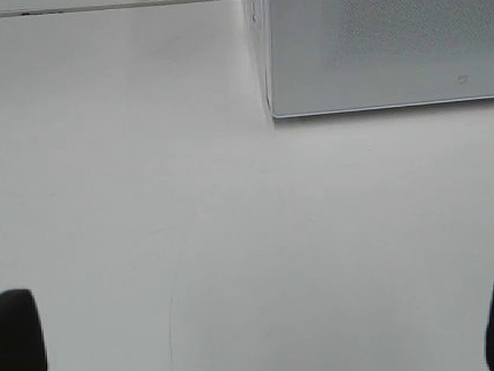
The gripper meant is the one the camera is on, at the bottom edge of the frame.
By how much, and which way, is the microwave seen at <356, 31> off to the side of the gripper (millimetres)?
right by 77 millimetres
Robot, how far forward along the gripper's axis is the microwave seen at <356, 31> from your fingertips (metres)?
0.370 metres
